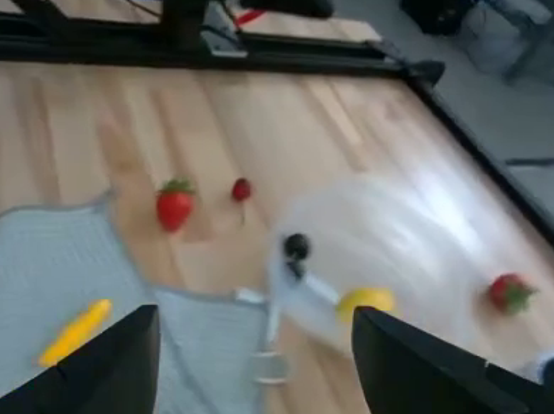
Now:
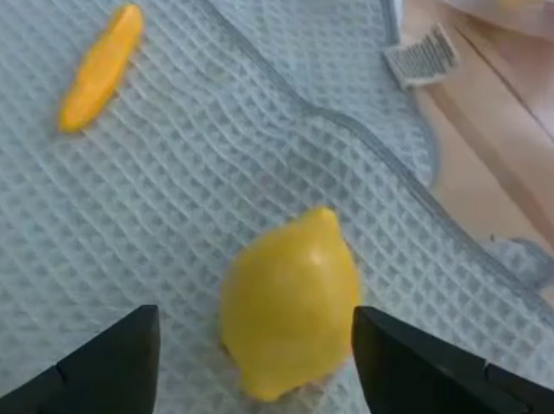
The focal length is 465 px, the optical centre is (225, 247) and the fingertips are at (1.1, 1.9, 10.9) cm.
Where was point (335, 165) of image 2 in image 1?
out of view
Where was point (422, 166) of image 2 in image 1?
out of view
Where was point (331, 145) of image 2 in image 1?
[190, 413]
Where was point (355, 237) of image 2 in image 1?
out of view
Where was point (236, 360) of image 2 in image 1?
out of view
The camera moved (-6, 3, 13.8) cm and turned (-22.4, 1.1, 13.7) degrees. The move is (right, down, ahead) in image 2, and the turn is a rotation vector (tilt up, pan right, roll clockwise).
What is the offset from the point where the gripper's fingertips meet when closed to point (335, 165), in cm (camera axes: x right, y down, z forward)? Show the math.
Match in image 1: out of view, so can't triangulate
Estimated depth ≈ 18.0 cm
Right of the camera = (x - centre x) × depth / focal length = (335 - 225) × 18.0 / 465 = 4.3 cm
Down from the camera = (y - centre y) × depth / focal length = (165 - 247) × 18.0 / 465 = -3.2 cm
From the fingertips = (right, down, depth) - fingertips = (4.3, -3.2, 18.0) - (1.1, 1.9, 10.9) = (3.2, -5.1, 7.1) cm
Would closing now pinch that exact spot? no
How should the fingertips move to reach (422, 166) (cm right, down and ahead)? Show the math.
Match in image 1: out of view, so can't triangulate
Estimated depth ≈ 18.9 cm
Right of the camera = (x - centre x) × depth / focal length = (422 - 225) × 18.9 / 465 = 8.0 cm
Down from the camera = (y - centre y) × depth / focal length = (166 - 247) × 18.9 / 465 = -3.3 cm
From the fingertips = (right, down, depth) - fingertips = (8.0, -3.3, 18.9) - (1.1, 1.9, 10.9) = (6.9, -5.2, 8.0) cm
Would closing now pinch that exact spot? no
